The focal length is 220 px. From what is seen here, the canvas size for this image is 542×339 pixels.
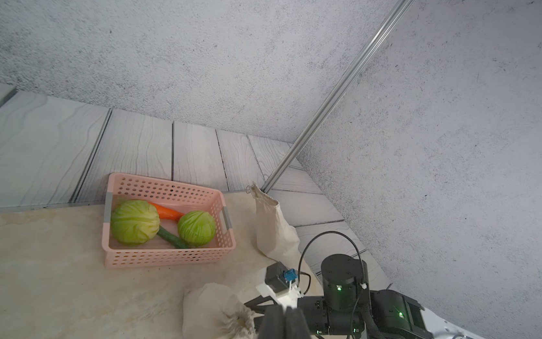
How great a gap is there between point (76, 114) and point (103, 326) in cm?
37.6

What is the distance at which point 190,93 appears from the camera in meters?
0.55

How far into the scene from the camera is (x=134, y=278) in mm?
466

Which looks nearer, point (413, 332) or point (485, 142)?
point (413, 332)

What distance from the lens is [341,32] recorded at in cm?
68.6

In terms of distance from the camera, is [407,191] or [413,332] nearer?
[413,332]

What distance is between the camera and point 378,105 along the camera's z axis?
0.78 metres

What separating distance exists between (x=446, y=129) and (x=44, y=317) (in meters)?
1.00

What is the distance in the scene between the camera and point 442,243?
24.55 inches

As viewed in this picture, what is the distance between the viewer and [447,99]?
64.7cm

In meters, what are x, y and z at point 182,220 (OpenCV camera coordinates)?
(-0.233, 0.129, 0.569)

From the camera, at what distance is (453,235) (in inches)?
23.99

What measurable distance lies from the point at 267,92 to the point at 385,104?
416 mm

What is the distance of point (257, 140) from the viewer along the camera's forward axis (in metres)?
0.81

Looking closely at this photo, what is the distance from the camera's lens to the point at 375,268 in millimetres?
729

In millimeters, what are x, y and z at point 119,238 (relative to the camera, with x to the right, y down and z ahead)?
(-324, 140, 463)

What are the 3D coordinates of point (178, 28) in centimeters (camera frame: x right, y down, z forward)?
(-17.6, -24.9, 44.6)

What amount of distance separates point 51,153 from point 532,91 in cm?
107.5

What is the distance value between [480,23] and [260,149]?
0.72 metres

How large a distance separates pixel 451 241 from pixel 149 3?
89.3 centimetres

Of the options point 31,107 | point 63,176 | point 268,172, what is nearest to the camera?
point 31,107

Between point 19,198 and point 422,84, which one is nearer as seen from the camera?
point 19,198

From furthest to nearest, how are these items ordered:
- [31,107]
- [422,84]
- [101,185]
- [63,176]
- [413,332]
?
[422,84] > [101,185] > [63,176] > [31,107] > [413,332]
